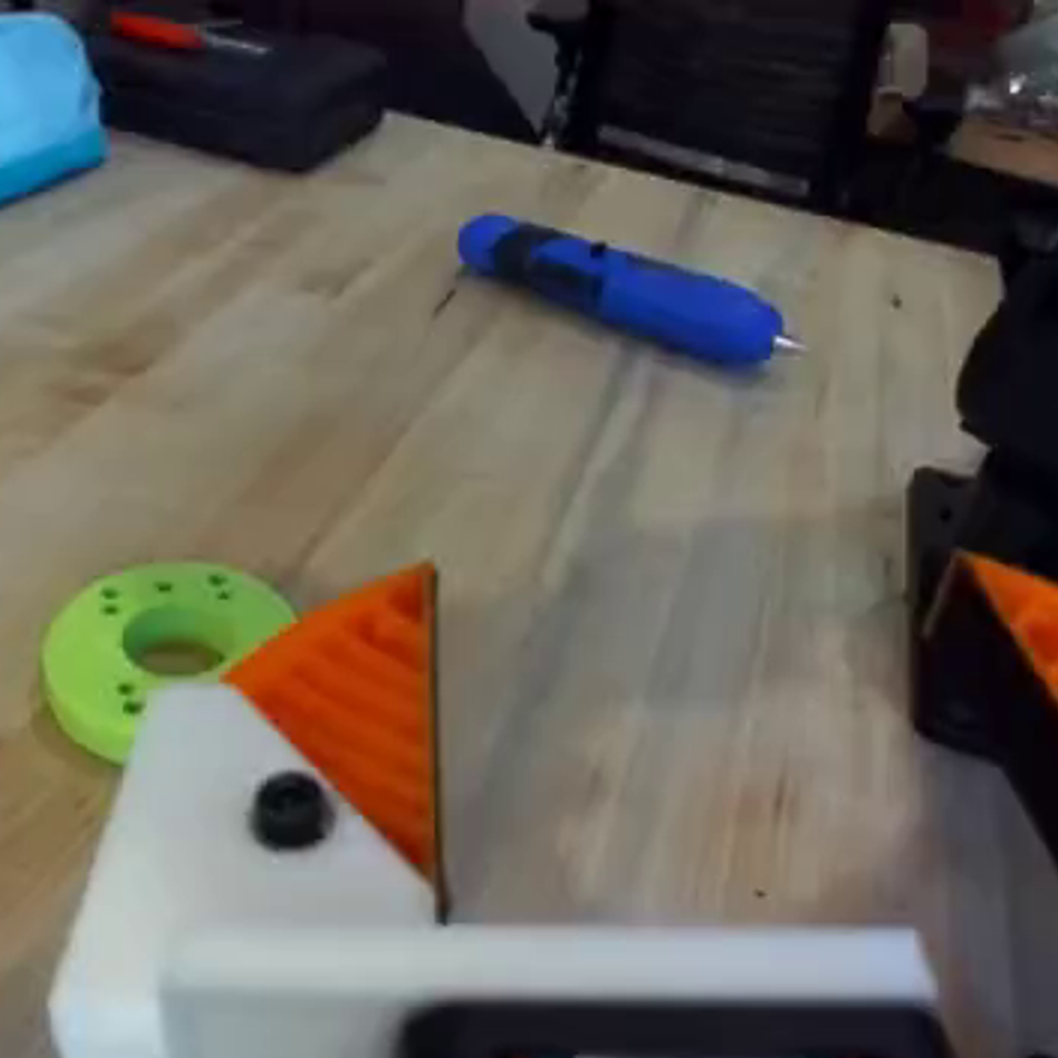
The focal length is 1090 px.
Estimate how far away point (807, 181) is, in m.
1.661
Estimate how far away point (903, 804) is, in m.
0.385
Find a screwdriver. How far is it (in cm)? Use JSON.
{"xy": [669, 304], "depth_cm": 62.3}
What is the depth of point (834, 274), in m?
0.785
